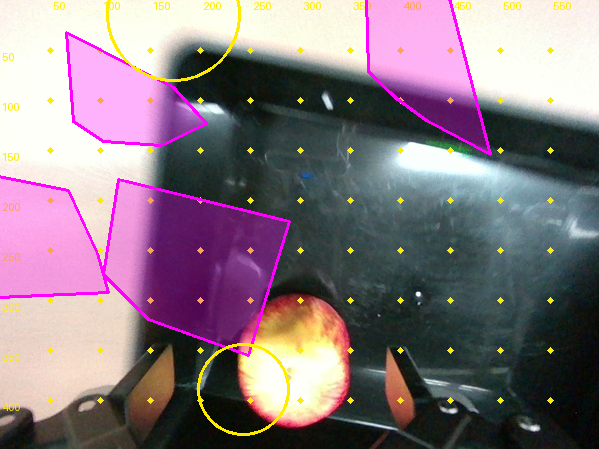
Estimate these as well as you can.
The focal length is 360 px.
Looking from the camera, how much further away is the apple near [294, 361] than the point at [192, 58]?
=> 2 inches
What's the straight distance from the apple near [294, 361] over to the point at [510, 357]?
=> 7 inches
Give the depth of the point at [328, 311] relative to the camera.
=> 9 inches
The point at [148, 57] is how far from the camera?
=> 9 inches
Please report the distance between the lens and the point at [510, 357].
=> 11 inches
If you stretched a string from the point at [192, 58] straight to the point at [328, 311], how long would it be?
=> 6 inches
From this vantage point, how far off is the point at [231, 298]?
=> 10 inches
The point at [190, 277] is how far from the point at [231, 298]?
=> 2 inches
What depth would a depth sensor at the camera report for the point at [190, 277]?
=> 9 inches
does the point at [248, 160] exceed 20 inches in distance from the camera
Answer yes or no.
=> no
